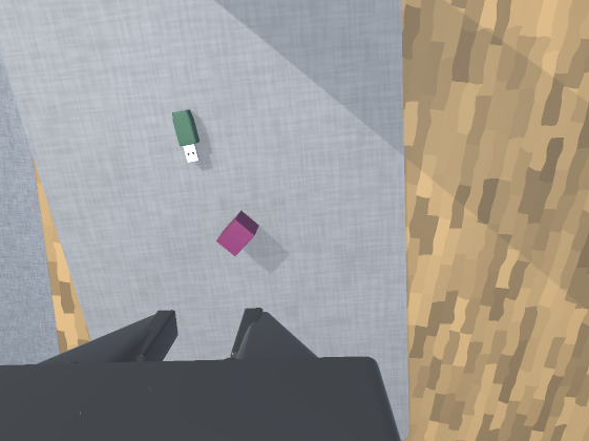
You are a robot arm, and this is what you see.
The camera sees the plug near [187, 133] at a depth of 11 inches.
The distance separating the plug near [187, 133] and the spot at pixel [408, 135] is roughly 6 inches.
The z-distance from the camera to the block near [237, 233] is 11 inches.
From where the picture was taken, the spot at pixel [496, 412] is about 14 inches away.
